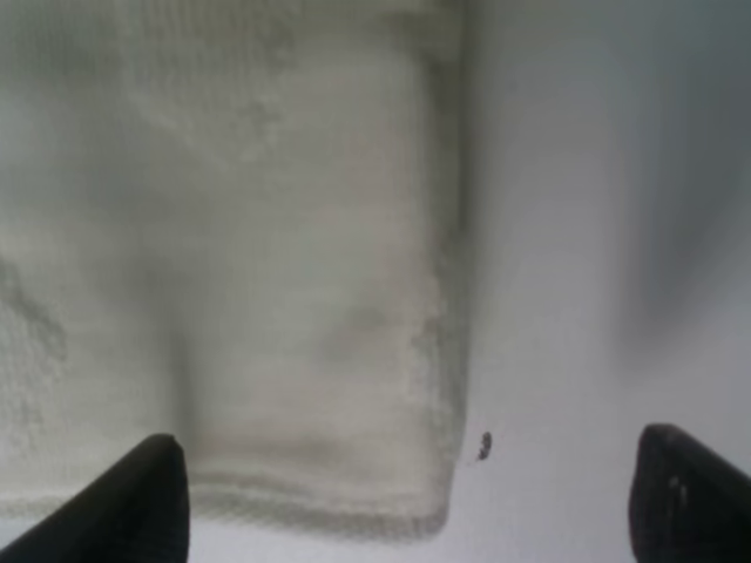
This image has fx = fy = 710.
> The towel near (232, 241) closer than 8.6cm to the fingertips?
Yes
